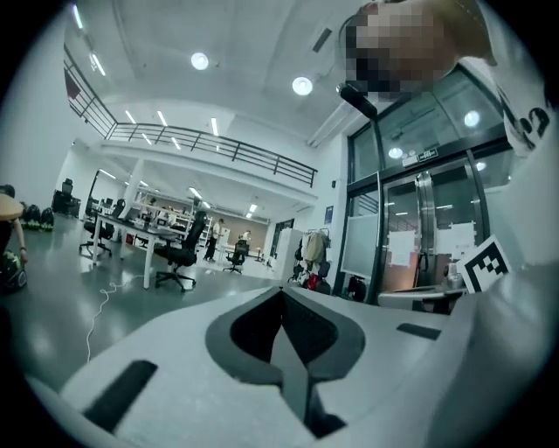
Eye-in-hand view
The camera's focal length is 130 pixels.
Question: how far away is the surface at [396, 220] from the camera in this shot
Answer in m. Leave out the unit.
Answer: 1.80

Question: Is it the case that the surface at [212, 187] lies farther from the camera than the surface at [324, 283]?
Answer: Yes

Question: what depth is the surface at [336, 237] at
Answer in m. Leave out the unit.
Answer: 2.85

